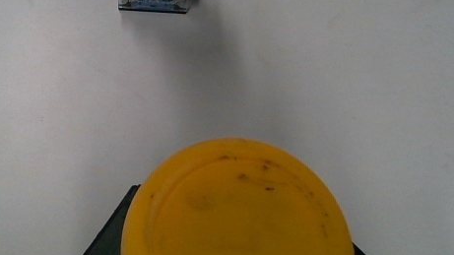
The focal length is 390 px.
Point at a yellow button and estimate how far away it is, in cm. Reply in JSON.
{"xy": [239, 254], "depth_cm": 6.4}
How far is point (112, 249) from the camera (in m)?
0.073
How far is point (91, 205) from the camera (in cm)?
14.1
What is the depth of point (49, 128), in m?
0.149
